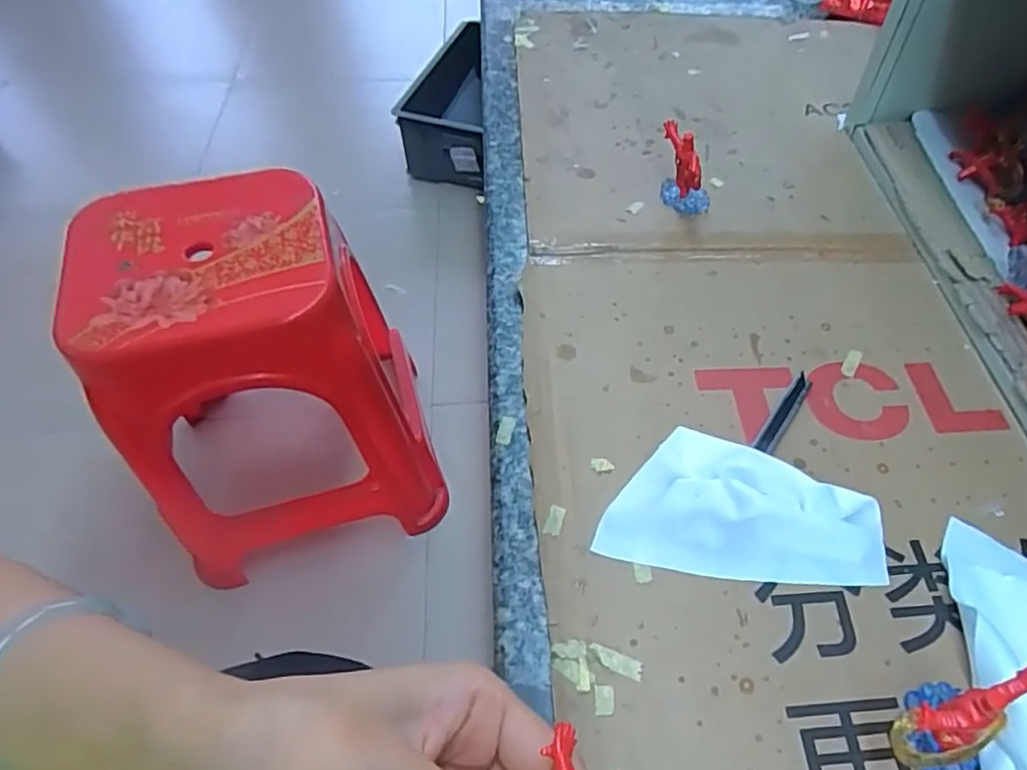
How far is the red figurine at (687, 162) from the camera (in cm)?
42.7
